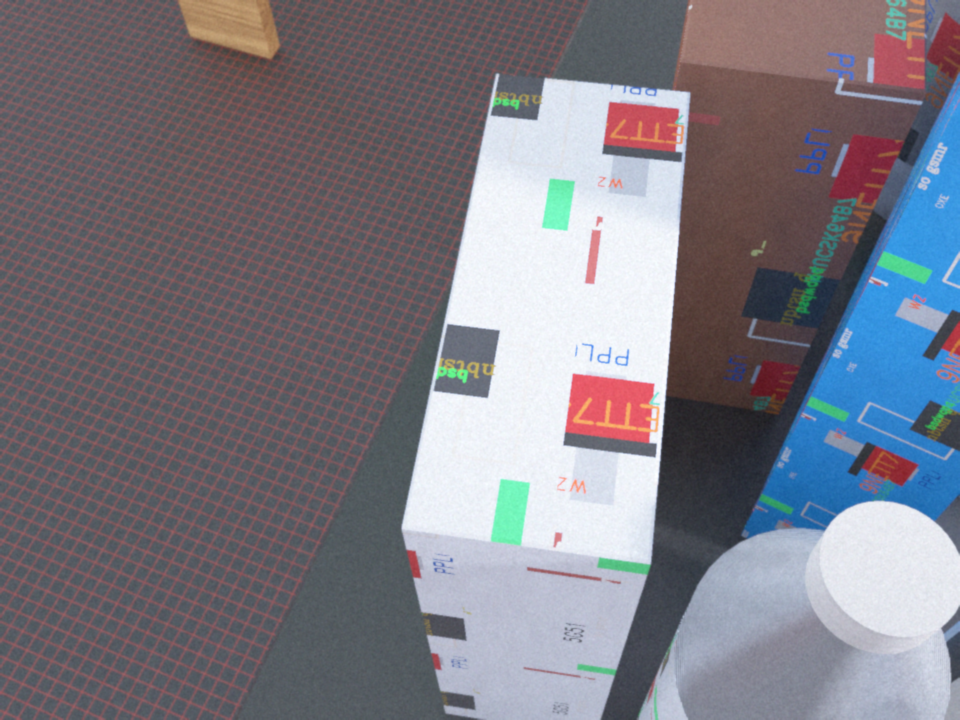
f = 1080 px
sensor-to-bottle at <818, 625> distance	24 cm.
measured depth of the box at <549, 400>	27 cm.
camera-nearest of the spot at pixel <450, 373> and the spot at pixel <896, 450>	The spot at pixel <450, 373>.
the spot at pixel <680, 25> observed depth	62 cm.
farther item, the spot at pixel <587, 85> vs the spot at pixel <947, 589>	The spot at pixel <587, 85>.
